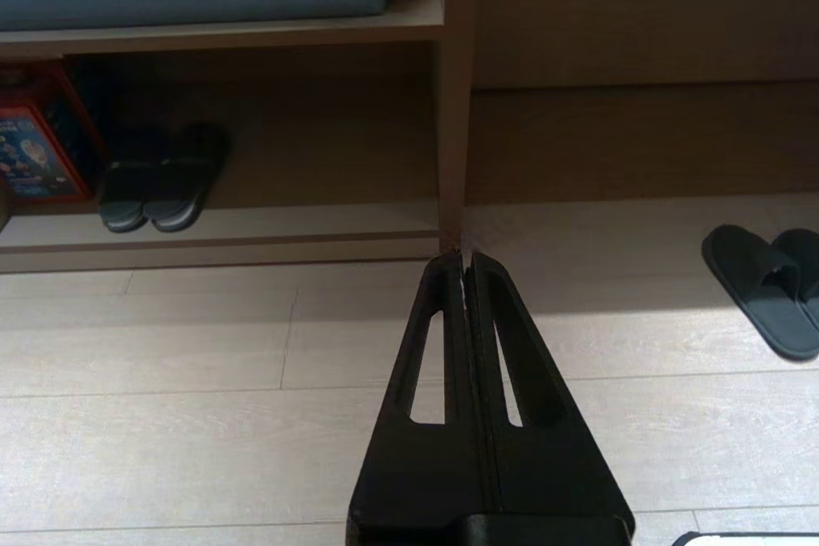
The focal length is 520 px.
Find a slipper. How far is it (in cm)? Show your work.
Location: (755, 269)
Opposite edges: (742, 310), (797, 267)
Span in pixels = √((797 - 742)² + (310 - 267)²) = 70 px
Real span ≈ 11.9 cm
Distance = focal length · real span / span in pixels = 520 · 11.9 / 70 = 88.4 cm
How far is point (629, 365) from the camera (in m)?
0.822
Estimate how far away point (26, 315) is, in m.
0.899
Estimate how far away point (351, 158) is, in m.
1.022
